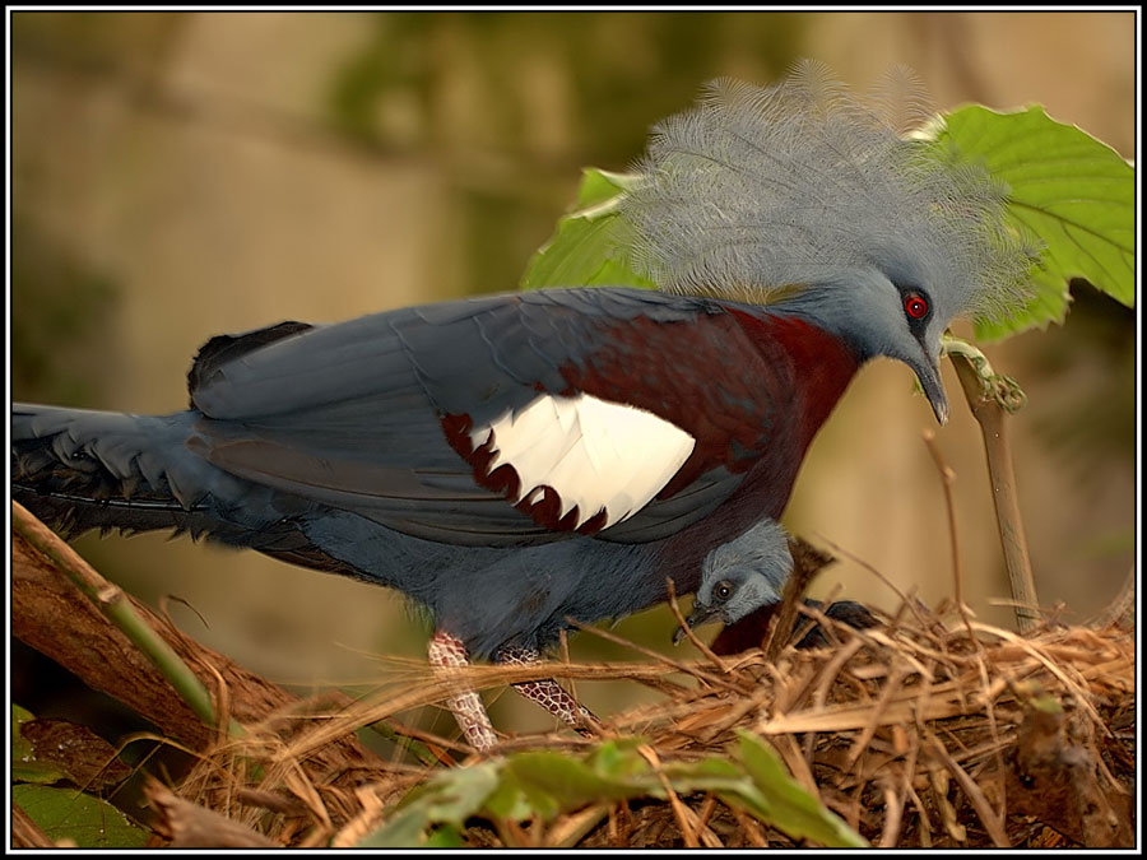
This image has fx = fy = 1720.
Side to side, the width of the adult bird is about 22.2 cm.
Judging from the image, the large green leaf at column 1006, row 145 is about 43.2 cm long.
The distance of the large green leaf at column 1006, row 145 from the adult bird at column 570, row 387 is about 36.8 cm.
